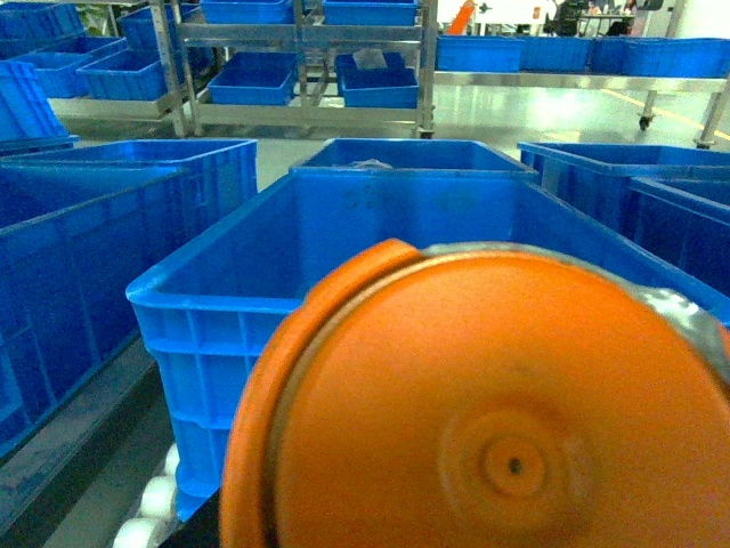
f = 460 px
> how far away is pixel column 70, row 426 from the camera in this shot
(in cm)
34.7 centimeters
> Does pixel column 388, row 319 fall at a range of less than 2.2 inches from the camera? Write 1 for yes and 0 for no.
0
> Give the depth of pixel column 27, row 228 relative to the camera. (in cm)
35.9 centimeters
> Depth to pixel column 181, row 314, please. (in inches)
9.0 inches
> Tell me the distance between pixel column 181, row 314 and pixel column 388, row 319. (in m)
0.180 meters
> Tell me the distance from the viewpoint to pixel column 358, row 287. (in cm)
8.6 centimeters
